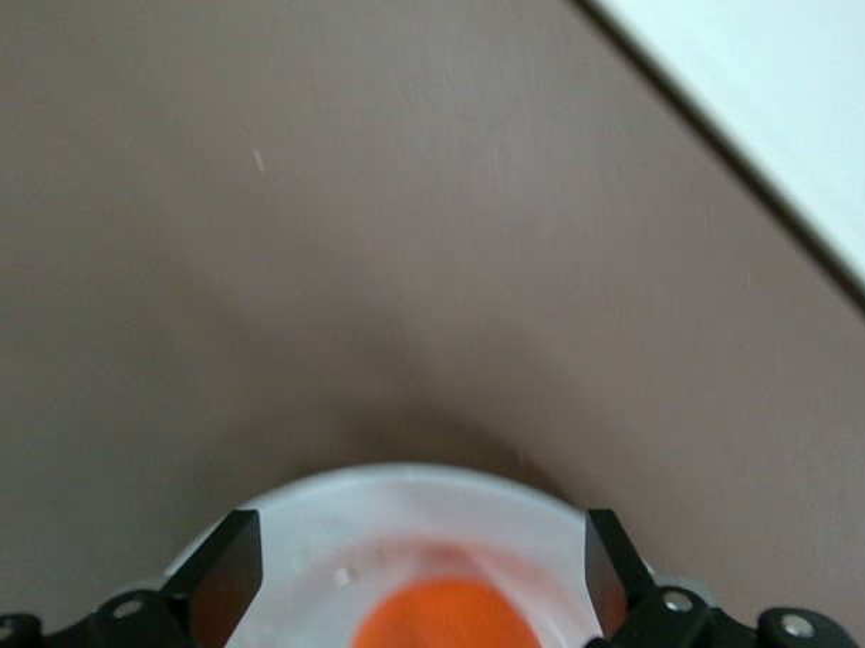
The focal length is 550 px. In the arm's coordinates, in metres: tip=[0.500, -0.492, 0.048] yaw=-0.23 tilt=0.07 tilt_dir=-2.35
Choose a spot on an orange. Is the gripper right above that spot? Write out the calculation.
Orange: pixel (441, 617)
Where the gripper would land: (438, 445)
Error right in the picture ≈ 0.001 m
Error up in the picture ≈ -0.069 m
Picture right, in the arm's axes = (cos(yaw), sin(yaw)) = (cos(-0.23), sin(-0.23)) = (0.974, -0.228)
Picture up, in the arm's axes = (-sin(yaw), cos(yaw)) = (0.228, 0.974)
Move = error right × picture right + error up × picture up = 0.001 × (0.974, -0.228) + (-0.069) × (0.228, 0.974) = (-0.015, -0.067) m
Goal = tip + move = (0.500, -0.492) + (-0.015, -0.067) = (0.485, -0.559) m
Length of the move = √((-0.015)² + (-0.067)²) = 0.069 m
Lined up (within 0.02 m)? 0.069 ≥ 0.02, so no
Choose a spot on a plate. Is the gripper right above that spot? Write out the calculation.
Plate: pixel (411, 513)
Where the gripper would land: (438, 445)
Error right in the picture ≈ -0.010 m
Error up in the picture ≈ -0.021 m
Picture right, in the arm's axes = (cos(yaw), sin(yaw)) = (cos(-0.23), sin(-0.23)) = (0.974, -0.228)
Picture up, in the arm's axes = (-sin(yaw), cos(yaw)) = (0.228, 0.974)
Move = error right × picture right + error up × picture up = -0.010 × (0.974, -0.228) + (-0.021) × (0.228, 0.974) = (-0.015, -0.018) m
Goal = tip + move = (0.500, -0.492) + (-0.015, -0.018) = (0.485, -0.510) m
Length of the move = √((-0.015)² + (-0.018)²) = 0.023 m
Lined up (within 0.02 m)? 0.023 ≥ 0.02, so no
